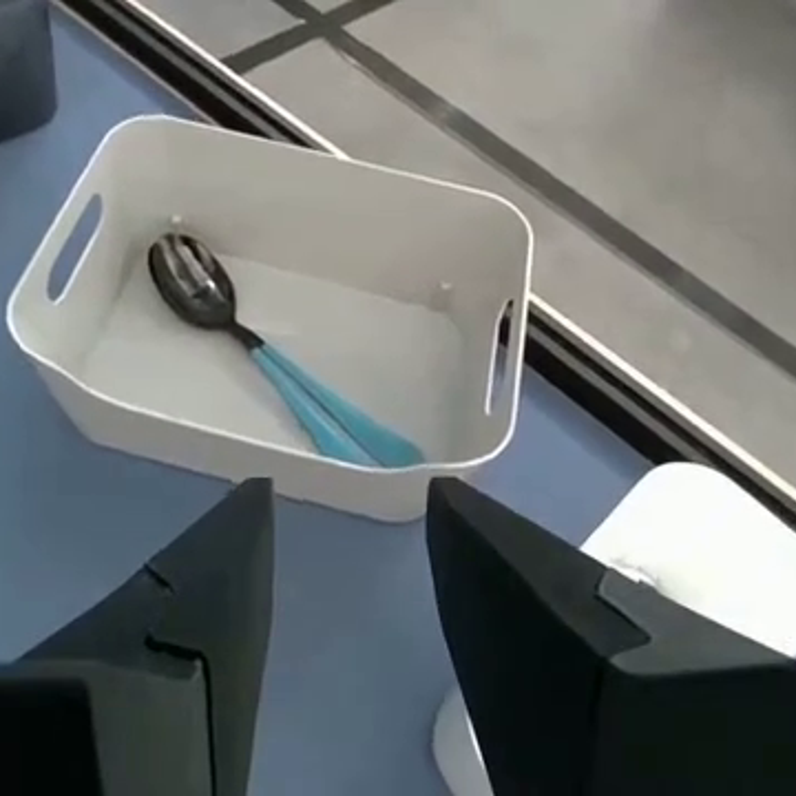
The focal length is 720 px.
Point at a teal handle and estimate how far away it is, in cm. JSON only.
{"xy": [370, 441], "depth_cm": 33.6}
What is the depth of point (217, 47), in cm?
184.9
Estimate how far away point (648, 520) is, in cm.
25.0
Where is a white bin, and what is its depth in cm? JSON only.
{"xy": [374, 255], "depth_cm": 36.4}
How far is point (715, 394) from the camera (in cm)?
141.9
